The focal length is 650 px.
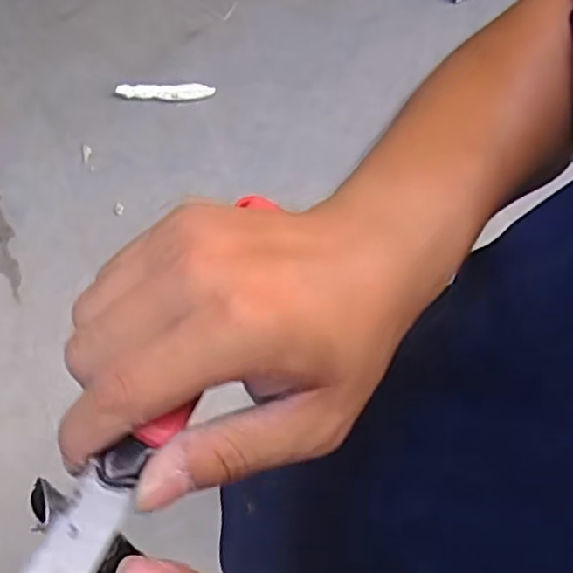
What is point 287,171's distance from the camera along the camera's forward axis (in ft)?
5.849

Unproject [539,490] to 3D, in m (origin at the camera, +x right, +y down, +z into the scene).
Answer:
(0.081, 0.066, 0.217)

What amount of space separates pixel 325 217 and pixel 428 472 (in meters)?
0.111

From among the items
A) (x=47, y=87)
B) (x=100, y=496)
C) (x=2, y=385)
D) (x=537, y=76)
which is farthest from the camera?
(x=47, y=87)

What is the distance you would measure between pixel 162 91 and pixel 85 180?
32.0cm

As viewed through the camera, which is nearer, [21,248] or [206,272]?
[206,272]

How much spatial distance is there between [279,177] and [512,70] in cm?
145.3

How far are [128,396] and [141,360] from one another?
1.2cm

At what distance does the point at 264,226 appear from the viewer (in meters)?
0.235

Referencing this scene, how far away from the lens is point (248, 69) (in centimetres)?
174.4

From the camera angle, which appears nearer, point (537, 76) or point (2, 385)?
point (537, 76)

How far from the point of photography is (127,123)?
1682 millimetres

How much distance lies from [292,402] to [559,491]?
87mm

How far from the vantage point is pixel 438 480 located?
0.261 m

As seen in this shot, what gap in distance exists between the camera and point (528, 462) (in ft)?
0.737

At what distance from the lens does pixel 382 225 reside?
25.8 centimetres

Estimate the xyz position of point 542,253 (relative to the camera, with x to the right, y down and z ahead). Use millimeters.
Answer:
(94, -12, 252)

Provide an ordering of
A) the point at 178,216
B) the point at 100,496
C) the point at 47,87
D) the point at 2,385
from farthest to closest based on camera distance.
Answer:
1. the point at 47,87
2. the point at 2,385
3. the point at 178,216
4. the point at 100,496

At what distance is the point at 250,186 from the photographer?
5.787 ft

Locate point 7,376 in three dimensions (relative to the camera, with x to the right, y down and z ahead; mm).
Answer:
(-645, 208, 1452)

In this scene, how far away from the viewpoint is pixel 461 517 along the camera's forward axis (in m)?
0.245

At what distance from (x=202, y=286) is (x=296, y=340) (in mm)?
34

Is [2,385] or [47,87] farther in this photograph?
[47,87]
